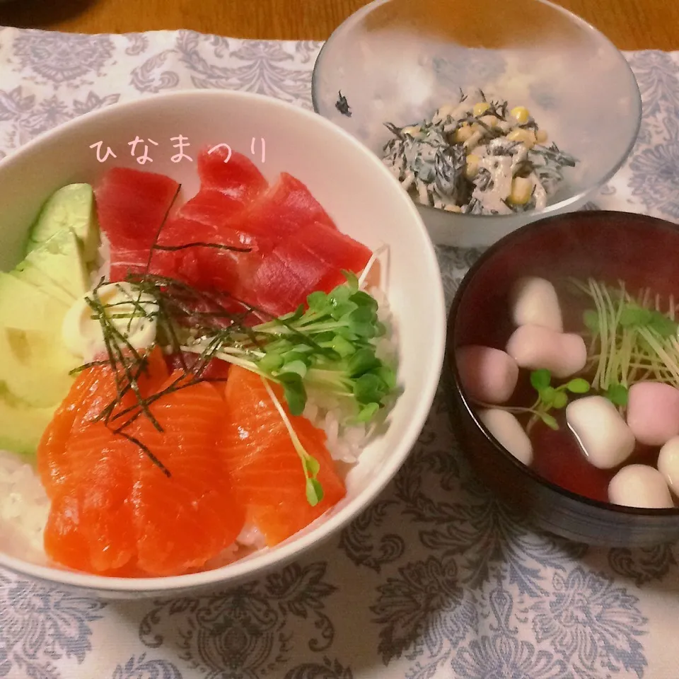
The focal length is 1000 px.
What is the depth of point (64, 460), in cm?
34.1
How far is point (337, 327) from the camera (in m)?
0.363
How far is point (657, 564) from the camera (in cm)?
37.0
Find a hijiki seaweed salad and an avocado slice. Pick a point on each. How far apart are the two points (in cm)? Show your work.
Hijiki seaweed salad: pixel (477, 159), depth ~ 43.8 cm
Avocado slice: pixel (68, 217), depth ~ 39.3 cm
Gap in the image plane ~ 17.0 cm
Depth gap = 43.8 - 39.3 = 4.5 cm
Total distance = sqrt(gap in the image plane**2 + depth gap**2) = sqrt(17.0**2 + 4.5**2) = 17.6 cm
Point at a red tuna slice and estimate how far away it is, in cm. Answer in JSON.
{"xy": [305, 267], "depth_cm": 38.8}
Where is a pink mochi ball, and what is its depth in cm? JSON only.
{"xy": [486, 373], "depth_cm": 37.4}
